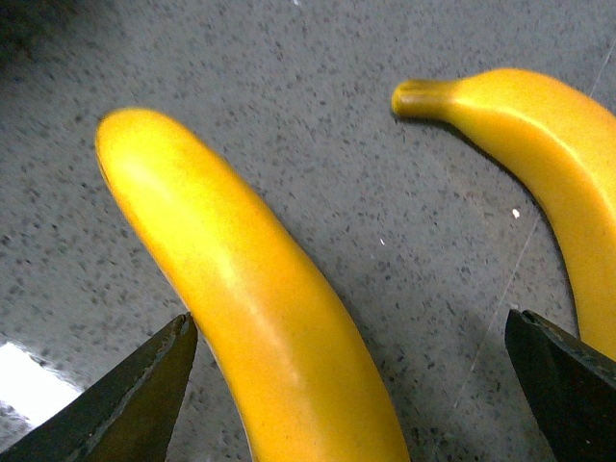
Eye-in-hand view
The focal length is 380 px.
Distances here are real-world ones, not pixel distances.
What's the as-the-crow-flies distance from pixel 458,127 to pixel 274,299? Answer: The distance is about 12 cm.
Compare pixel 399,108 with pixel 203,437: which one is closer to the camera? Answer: Pixel 203,437, I think.
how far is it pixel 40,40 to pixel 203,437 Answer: Somewhere around 17 cm.
